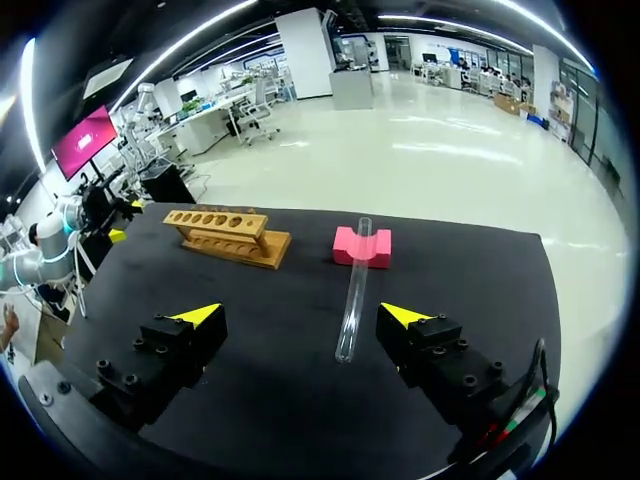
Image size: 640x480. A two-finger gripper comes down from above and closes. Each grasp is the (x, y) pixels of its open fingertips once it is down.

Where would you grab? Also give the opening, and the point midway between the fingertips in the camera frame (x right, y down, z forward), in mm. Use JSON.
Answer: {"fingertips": [[344, 276], [374, 277]], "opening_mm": 43, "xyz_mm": [72, 61, 281]}

